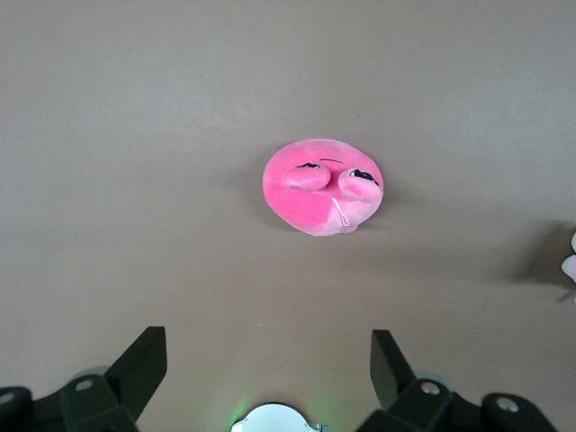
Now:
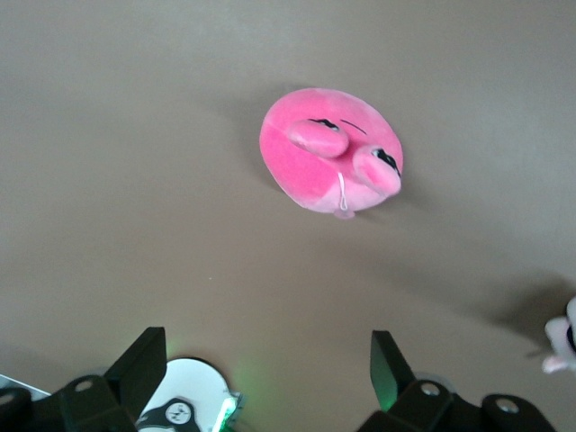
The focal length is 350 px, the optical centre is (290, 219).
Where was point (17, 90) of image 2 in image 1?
[70, 223]
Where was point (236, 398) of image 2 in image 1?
[317, 430]
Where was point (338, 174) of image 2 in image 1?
[332, 199]
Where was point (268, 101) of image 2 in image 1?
[261, 164]
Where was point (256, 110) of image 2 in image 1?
[254, 174]
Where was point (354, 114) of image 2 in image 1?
[328, 152]
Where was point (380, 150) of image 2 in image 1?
[355, 171]
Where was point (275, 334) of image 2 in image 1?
[332, 356]
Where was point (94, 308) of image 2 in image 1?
[171, 385]
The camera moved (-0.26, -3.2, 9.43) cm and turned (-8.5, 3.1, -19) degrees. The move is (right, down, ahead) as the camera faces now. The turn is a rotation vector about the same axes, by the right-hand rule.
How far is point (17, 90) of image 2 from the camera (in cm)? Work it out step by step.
Same point in image 1: (70, 223)
Lens distortion: small
Without the rotation = (70, 223) rotated by (8.5, -3.1, 19) degrees = (57, 91)
Parallax in x = 57 - 17 = 40 px
Pixels from centre = 57 - 290 = -233 px
Depth = (focal length * move right - pixels from centre * move ahead) / parallax = (350 * (-0.26) - (-233) * 9.43) / 40 = (-91 - (-2197.19)) / 40 = 2106.19 / 40 = 52.7 cm
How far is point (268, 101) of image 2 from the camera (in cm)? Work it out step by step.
Same point in image 1: (261, 164)
Lens distortion: small
Without the rotation = (261, 164) rotated by (8.5, -3.1, 19) degrees = (270, 100)
Parallax in x = 270 - 268 = 2 px, too small to triangulate
Estimated depth ≈ 49.1 cm
